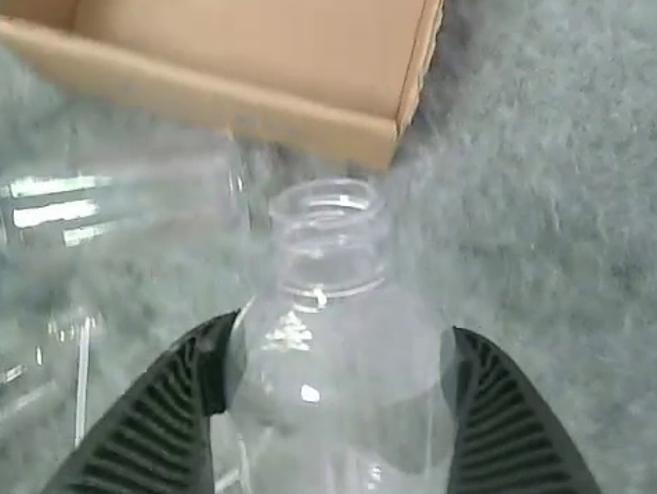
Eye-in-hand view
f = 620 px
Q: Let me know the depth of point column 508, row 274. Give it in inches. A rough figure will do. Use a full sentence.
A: Point column 508, row 274 is at a depth of 10 in.
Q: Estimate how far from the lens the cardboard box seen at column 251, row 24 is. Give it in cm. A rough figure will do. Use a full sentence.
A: Looking through the camera, the cardboard box seen at column 251, row 24 is about 29 cm away.
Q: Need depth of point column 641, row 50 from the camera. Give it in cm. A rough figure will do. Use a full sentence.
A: Point column 641, row 50 appears at a camera distance of 27 cm.
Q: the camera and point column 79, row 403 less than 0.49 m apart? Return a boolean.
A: true
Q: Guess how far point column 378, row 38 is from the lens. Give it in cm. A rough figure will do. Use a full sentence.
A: Point column 378, row 38 has a depth from the camera of 28 cm.
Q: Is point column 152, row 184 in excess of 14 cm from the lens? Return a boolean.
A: true
